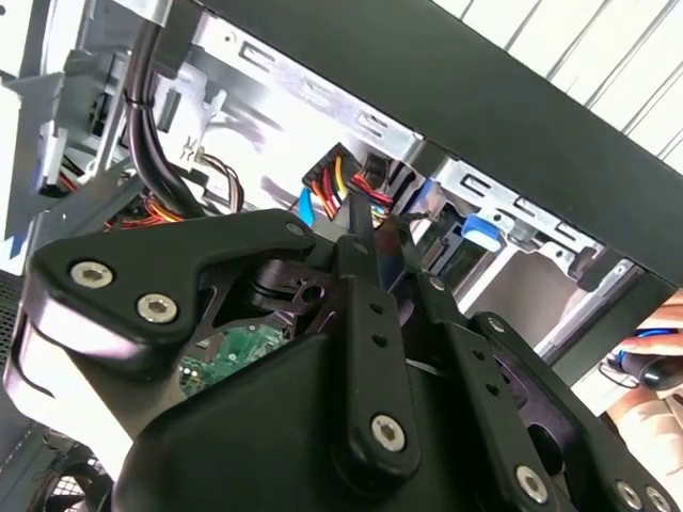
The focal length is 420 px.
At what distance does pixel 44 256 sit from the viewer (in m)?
0.069

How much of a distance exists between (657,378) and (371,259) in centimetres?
39.2

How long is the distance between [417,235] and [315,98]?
0.266 feet

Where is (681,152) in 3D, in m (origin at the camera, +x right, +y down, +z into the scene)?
(0.271, -0.081, 0.332)

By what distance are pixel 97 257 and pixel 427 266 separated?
14.9 centimetres

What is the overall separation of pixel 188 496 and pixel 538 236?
17.4 centimetres

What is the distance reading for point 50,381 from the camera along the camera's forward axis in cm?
7.2

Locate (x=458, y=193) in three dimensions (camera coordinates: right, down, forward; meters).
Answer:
(0.046, -0.023, 0.163)

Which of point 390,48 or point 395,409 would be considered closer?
point 395,409

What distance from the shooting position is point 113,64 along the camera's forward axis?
11.17 inches

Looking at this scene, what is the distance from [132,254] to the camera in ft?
0.259

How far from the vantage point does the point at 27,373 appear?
0.076 metres

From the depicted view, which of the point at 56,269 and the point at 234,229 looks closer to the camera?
the point at 56,269

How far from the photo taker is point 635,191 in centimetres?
15.8

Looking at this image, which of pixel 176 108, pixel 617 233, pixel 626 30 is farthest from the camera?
pixel 626 30

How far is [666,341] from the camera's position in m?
0.362

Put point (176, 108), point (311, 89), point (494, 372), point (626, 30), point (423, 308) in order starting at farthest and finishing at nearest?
point (626, 30) > point (176, 108) > point (311, 89) > point (423, 308) > point (494, 372)

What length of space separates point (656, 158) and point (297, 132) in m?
0.228

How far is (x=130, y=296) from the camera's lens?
0.231ft

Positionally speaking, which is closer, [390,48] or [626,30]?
[390,48]

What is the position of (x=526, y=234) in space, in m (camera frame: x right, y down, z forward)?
(0.081, -0.008, 0.184)

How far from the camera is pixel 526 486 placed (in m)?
0.064

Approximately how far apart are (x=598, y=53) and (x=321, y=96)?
0.857ft
